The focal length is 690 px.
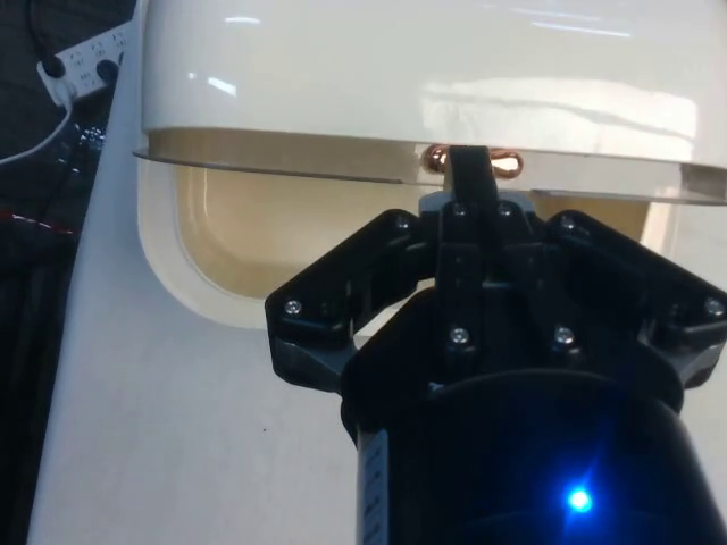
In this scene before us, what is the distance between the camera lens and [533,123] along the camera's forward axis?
314 millimetres

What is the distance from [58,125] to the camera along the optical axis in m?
1.31

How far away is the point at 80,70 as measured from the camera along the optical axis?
1274mm

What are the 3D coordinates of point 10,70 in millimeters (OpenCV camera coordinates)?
(-657, -396, 1290)

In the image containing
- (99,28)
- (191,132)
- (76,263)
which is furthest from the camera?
(99,28)

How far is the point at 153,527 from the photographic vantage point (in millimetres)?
621

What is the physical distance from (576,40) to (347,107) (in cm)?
11.0

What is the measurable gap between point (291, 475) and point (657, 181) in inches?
16.57

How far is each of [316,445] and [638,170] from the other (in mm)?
394

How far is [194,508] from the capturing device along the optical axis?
2.037 feet

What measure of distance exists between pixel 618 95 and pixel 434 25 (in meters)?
0.09

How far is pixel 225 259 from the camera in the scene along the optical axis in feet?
1.82

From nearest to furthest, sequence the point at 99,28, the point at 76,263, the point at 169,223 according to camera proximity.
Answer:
the point at 169,223
the point at 76,263
the point at 99,28

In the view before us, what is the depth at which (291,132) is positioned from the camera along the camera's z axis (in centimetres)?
30.3

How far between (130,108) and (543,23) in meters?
0.36

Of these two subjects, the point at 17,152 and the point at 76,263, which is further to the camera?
the point at 17,152

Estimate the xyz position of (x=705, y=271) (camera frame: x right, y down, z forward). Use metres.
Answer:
(0.302, -0.011, 0.619)

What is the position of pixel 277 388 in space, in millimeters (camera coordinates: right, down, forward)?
(-77, 92, 609)

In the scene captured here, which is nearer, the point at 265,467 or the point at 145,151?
the point at 145,151

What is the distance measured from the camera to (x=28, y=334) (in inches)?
49.18

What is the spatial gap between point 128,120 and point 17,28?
0.92m

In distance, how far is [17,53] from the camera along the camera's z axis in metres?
1.29

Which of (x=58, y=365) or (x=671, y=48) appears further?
(x=58, y=365)
